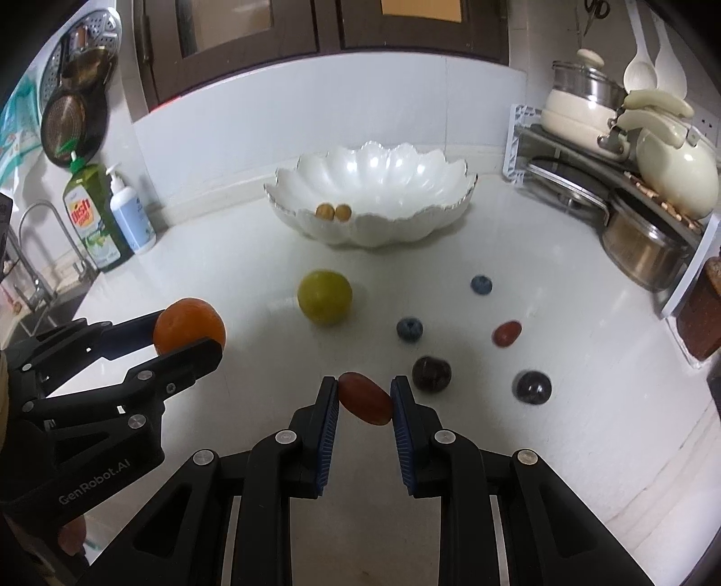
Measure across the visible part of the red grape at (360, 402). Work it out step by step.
True size: about 1.7 cm
Edge pixels: (352, 414), (375, 383)
Size in the image = sqrt((375 - 352)^2 + (414 - 383)^2) = 39 px
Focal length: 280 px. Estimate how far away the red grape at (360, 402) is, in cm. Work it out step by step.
Depth = focal length * true size / size in the image = 280 * 1.7 / 39 = 12.2 cm
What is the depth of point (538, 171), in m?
0.347
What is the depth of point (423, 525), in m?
0.135
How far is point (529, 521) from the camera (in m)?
0.042
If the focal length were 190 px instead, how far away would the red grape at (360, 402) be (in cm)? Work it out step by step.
Depth = focal length * true size / size in the image = 190 * 1.7 / 39 = 8.3 cm
